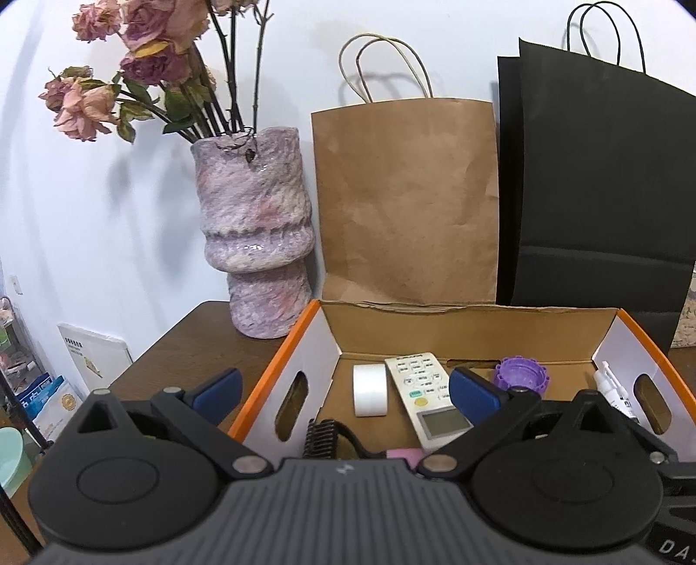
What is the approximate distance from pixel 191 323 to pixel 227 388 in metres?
0.362

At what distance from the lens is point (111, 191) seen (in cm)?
49.5

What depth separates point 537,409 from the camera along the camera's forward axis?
8.0cm

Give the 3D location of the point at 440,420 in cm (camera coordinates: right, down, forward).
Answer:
(6.8, 9.5, 21.6)

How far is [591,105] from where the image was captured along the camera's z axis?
0.665 feet

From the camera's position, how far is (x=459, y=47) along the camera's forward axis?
0.953ft

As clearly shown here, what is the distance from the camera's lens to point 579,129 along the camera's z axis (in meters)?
0.216

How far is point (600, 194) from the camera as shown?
0.761 feet

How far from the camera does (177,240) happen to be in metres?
0.503

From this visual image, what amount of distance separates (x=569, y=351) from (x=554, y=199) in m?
0.163

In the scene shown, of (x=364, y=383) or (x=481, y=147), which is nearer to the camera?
(x=364, y=383)

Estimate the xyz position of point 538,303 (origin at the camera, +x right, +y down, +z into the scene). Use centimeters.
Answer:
(19.4, 1.3, 28.7)

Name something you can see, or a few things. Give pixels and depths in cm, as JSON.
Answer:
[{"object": "brown paper bag", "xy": [407, 204], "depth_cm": 32.8}, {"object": "cardboard box", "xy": [470, 332], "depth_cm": 30.4}, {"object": "brown worktop", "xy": [183, 343], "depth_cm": 38.8}, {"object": "mottled purple vase", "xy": [255, 243], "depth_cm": 32.5}, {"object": "white tape roll", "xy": [370, 390], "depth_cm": 24.7}, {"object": "white remote control", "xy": [424, 397], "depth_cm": 24.3}]

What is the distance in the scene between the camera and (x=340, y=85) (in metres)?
0.346

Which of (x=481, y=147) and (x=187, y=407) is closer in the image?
(x=187, y=407)

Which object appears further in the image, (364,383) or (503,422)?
(364,383)

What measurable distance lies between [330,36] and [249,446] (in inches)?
17.34

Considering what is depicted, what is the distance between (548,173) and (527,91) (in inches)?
3.11
